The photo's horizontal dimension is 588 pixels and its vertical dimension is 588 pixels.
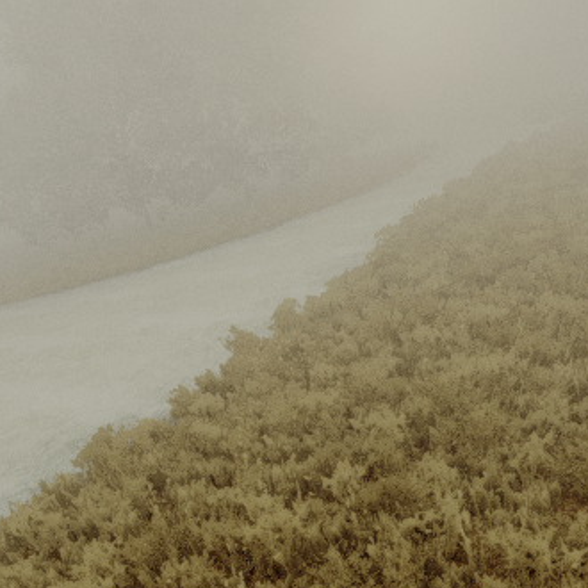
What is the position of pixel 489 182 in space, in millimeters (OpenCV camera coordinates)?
(6831, -3762, 22892)

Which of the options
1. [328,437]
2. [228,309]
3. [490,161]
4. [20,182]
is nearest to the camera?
[328,437]

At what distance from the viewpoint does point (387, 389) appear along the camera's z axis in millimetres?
7176

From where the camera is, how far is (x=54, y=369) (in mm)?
14067

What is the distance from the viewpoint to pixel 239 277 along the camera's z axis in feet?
66.6

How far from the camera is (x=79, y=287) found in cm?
2474

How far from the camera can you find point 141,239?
32.7m

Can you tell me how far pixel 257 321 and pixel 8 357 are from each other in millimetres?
8148

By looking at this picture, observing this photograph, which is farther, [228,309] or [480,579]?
[228,309]

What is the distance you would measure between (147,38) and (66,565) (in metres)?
33.3

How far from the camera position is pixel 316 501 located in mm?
5287

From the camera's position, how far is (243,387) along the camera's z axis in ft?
29.3

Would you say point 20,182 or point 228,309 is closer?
point 228,309

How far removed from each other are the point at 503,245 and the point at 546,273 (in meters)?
2.97

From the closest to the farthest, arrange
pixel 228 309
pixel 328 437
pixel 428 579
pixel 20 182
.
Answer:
pixel 428 579 < pixel 328 437 < pixel 228 309 < pixel 20 182

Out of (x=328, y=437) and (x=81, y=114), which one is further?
(x=81, y=114)

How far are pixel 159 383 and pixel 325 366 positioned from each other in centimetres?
418

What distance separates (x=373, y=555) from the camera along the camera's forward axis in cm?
458

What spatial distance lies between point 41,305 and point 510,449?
20929mm

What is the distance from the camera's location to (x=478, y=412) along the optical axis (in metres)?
5.69

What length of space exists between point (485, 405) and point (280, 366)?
11.3ft

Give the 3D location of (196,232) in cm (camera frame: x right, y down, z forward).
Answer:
(-503, -296, 2938)
